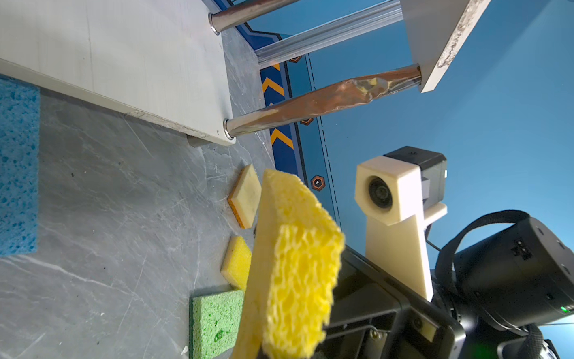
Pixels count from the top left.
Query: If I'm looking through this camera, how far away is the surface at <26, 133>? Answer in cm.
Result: 20 cm
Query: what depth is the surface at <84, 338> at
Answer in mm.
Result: 229 mm
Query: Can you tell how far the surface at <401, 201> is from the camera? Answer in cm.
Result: 15 cm
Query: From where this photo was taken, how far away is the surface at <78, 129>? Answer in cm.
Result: 25 cm
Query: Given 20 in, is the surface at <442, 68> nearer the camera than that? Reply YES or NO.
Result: YES
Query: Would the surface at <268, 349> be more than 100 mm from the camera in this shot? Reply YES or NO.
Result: NO
